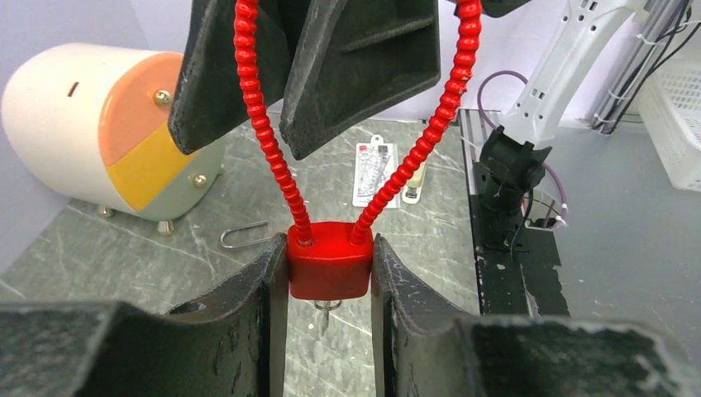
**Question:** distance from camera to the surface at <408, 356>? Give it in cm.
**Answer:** 6.4 centimeters

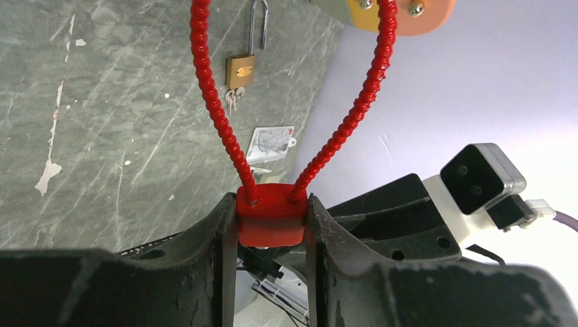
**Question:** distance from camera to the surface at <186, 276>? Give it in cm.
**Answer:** 6.4 centimeters

